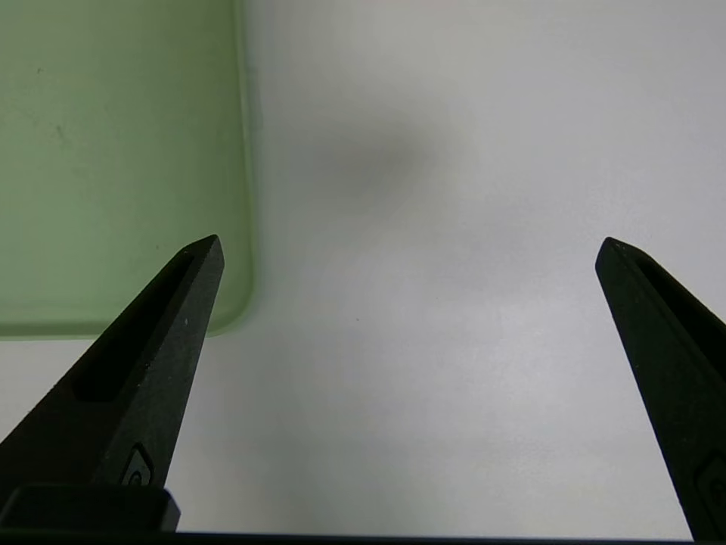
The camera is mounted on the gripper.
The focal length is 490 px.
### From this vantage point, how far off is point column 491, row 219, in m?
Around 0.266 meters.

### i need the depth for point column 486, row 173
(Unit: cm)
26.4 centimeters or so.

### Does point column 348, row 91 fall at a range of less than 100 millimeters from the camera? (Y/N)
N

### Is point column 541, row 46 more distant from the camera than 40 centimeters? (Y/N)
N

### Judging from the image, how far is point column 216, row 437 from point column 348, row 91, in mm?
About 209 millimeters apart.

